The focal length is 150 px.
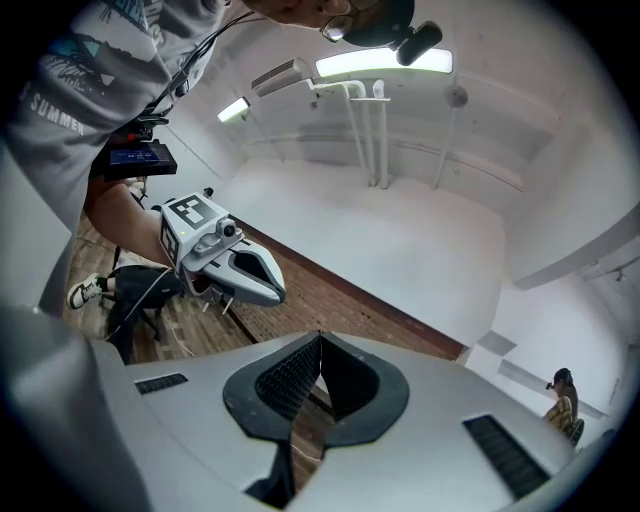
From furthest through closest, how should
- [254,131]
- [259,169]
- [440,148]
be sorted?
1. [259,169]
2. [254,131]
3. [440,148]

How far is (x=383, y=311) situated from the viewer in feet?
4.702

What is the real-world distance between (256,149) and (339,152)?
233.1 centimetres

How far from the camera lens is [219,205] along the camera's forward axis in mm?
3150

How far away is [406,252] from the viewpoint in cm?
143.8

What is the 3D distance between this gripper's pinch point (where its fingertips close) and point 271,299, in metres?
0.092

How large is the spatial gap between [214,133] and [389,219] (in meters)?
4.343

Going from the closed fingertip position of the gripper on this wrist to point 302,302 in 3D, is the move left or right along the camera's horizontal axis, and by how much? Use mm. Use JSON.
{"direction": "left", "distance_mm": 208}

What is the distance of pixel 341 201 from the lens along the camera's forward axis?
6.382 feet

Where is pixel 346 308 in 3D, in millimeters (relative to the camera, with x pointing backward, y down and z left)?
(-1568, 569, -282)

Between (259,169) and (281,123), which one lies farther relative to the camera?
(259,169)

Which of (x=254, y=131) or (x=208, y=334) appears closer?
(x=208, y=334)

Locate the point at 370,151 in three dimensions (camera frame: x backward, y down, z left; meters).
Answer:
(-1.424, -1.152, -0.551)

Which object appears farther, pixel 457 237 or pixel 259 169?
pixel 259 169

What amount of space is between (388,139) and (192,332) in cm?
311.0

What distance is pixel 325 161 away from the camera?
7.732 ft

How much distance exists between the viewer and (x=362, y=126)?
1246 mm

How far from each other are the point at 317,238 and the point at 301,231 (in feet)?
0.889

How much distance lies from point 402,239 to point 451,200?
879mm

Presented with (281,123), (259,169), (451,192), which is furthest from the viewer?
(259,169)

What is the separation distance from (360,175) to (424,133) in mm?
1021

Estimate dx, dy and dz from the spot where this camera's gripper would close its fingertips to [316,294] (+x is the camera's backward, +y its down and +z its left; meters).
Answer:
(-1.631, 0.400, 0.039)

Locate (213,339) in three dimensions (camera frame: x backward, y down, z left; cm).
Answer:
(-134.4, 93.0, 118.8)

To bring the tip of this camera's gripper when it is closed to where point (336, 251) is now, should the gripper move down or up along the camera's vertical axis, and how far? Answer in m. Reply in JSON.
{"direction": "up", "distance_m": 0.104}

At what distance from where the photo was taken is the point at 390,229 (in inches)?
62.31

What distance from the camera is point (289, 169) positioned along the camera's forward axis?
2.653 meters

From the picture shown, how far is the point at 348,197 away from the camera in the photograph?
1.934 metres
